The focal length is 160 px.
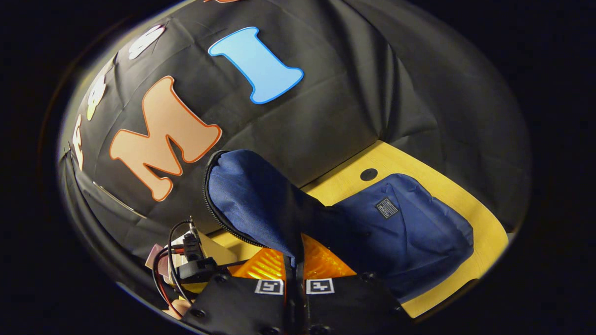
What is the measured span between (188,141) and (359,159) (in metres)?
0.516

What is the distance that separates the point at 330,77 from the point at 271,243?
435 mm

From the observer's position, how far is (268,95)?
0.347 m

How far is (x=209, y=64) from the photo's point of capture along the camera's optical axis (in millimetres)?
270

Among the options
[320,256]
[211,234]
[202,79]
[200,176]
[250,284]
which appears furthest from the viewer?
[211,234]

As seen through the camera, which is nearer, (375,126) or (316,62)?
(316,62)

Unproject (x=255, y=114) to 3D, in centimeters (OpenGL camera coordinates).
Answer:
(-10.7, 15.0, -36.2)

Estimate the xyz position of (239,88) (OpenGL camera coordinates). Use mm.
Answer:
(-143, 221, -323)

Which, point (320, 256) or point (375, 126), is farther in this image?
point (375, 126)

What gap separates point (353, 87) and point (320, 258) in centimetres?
46.2

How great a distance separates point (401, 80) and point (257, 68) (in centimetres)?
43.8

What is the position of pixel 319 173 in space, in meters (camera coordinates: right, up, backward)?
(0.067, -0.023, -0.494)

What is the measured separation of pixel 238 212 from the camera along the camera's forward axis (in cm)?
10.9

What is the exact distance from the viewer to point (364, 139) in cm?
47.6

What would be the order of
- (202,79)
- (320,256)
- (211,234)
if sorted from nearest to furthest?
(320,256)
(202,79)
(211,234)

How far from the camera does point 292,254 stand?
3.90 inches

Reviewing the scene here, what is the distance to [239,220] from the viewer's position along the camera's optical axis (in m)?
0.109

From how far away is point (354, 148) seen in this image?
48.3 centimetres

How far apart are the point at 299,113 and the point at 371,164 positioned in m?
0.270

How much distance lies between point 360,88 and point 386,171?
0.931 feet

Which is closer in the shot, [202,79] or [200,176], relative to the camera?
[202,79]

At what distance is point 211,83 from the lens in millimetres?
296

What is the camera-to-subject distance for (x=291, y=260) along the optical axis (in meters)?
0.099
